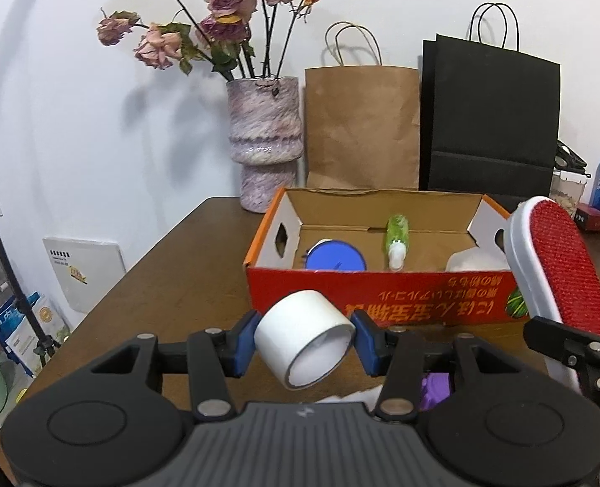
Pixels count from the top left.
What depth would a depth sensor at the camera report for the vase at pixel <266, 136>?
About 477 millimetres

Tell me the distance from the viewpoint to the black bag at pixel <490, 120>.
About 415 millimetres

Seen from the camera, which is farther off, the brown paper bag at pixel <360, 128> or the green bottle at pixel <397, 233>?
The brown paper bag

